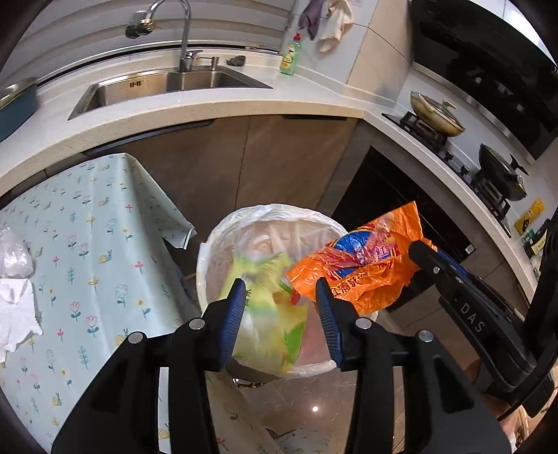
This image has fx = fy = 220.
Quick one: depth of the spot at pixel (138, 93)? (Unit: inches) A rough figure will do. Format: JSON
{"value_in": 22}

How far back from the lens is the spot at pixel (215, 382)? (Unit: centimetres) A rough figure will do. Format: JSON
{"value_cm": 16}

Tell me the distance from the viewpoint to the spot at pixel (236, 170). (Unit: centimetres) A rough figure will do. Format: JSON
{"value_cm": 60}

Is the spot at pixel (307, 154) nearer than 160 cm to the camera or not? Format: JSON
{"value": true}

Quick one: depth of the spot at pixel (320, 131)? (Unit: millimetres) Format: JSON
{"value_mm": 685}

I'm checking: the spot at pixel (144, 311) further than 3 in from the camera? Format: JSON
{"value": true}

